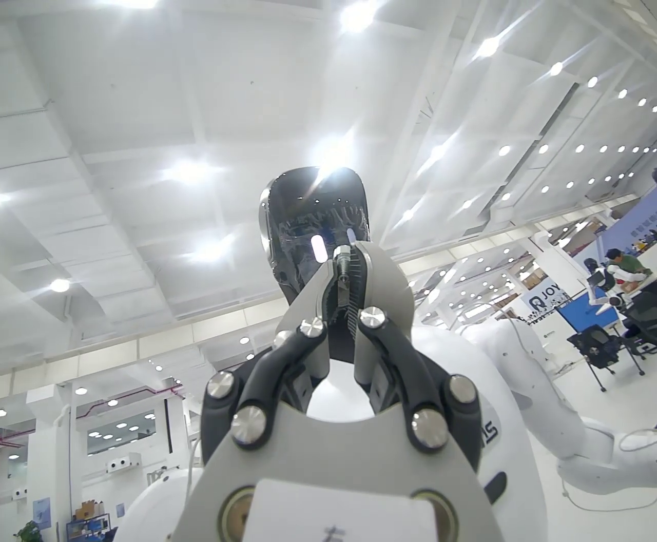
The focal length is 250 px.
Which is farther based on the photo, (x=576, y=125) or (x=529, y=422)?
(x=576, y=125)

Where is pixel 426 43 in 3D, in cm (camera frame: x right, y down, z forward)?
(112.9, -276.1, 309.1)

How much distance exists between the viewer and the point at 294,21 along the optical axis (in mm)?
2621

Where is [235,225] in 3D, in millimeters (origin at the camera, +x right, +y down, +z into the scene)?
(-1641, -529, 3937)

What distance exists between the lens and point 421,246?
19.444 ft

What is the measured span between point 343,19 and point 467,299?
21.442ft

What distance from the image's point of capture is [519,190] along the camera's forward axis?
5429mm

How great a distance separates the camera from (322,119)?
3.434 m

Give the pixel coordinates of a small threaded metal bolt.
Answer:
(342, 271)

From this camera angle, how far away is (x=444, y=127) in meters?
3.935

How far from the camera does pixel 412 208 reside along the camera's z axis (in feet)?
16.248

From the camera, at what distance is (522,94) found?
3862 millimetres

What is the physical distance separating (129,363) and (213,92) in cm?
439.2

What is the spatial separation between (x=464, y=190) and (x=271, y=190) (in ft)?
18.156

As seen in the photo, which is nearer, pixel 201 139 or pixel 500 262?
pixel 201 139

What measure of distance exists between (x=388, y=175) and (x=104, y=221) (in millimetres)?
4333

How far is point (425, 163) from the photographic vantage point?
4.311 m

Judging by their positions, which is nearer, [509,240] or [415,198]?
[415,198]
